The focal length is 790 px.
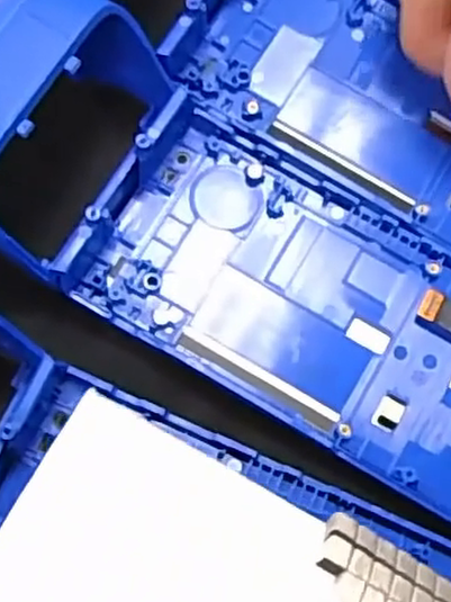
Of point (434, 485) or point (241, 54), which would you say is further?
point (241, 54)

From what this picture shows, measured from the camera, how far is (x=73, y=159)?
0.925ft

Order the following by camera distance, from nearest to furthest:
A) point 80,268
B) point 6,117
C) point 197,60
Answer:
point 6,117 → point 80,268 → point 197,60

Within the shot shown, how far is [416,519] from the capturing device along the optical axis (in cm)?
24.1

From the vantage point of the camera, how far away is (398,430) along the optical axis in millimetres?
255

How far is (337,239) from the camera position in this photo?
0.897 ft

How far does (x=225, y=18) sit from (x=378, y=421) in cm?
15.7

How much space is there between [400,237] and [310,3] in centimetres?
9.8

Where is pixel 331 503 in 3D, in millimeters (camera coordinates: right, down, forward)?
(33, 64, 245)

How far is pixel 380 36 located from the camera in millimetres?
300

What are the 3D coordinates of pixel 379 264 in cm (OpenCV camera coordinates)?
(5.3, -1.2, 27.2)

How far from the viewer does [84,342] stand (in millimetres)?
263

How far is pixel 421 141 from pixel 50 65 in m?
0.133

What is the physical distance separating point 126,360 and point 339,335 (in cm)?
7.1

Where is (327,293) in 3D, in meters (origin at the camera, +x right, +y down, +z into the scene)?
(0.035, -0.002, 0.269)

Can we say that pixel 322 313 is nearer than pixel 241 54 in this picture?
Yes

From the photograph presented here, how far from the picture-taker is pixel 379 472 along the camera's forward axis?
0.249 meters

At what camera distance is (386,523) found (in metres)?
0.242

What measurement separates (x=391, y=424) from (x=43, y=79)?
0.151 metres

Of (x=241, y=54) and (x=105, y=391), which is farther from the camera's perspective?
(x=241, y=54)

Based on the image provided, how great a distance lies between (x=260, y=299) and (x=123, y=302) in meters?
0.046

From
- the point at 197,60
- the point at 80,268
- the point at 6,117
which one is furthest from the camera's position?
the point at 197,60

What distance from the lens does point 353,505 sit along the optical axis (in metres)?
0.243
